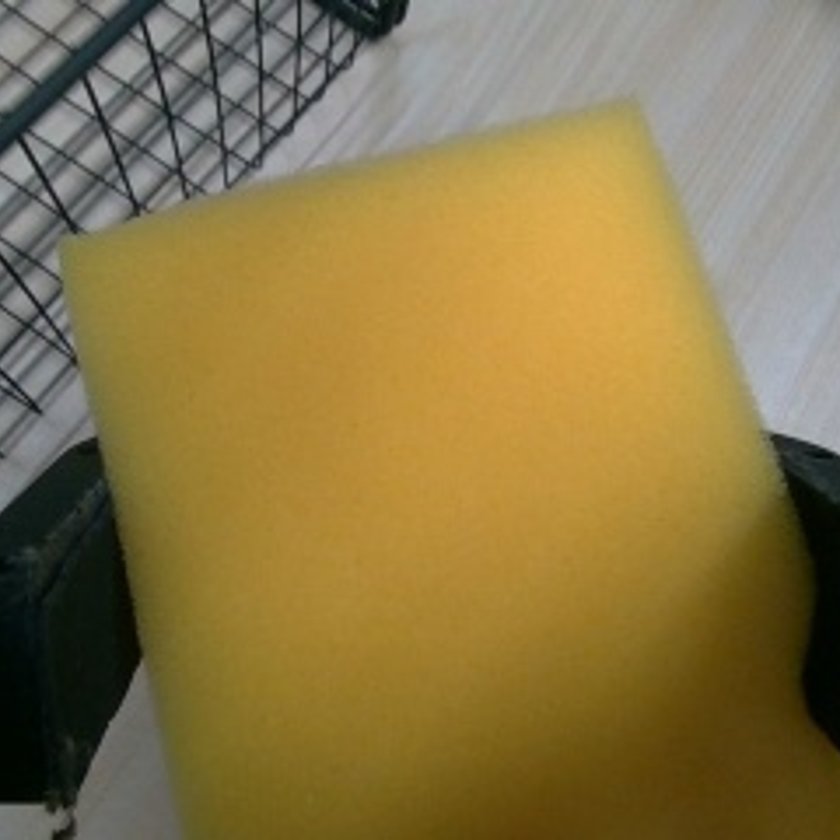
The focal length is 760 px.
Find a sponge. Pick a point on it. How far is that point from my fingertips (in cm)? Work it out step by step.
Where the fingertips would meet: at (439, 470), depth ~ 11.4 cm
Sponge: at (470, 575), depth ~ 7.6 cm
Forward = object depth - fingertip depth = 7.6 - 11.4 = -3.8 cm
Right of the fingertips ~ 0.0 cm
Down from the fingertips ~ 0.8 cm
Straight-line distance = sqrt(forward**2 + right**2 + down**2) = sqrt((-3.8)**2 + 0.0**2 + 0.8**2) = 3.9 cm
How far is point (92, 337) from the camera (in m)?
0.081
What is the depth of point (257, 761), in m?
0.073
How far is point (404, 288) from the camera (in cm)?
8.1
